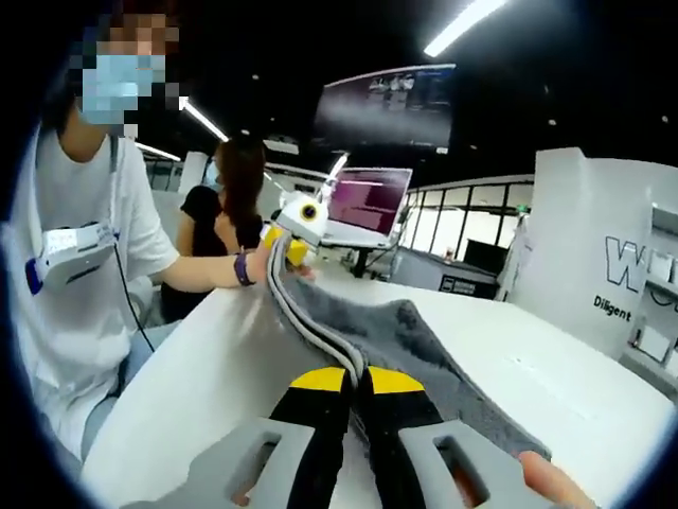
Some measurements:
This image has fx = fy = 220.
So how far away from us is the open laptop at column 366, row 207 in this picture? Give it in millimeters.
Roughly 748 mm.
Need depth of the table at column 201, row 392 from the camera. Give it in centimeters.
Roughly 14.8 cm.
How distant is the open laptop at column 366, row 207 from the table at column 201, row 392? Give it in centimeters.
Roughly 70.3 cm.
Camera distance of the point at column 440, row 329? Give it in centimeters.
Roughly 45.5 cm.
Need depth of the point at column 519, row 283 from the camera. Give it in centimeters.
Roughly 216.7 cm.
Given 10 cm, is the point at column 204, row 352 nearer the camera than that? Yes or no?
No.
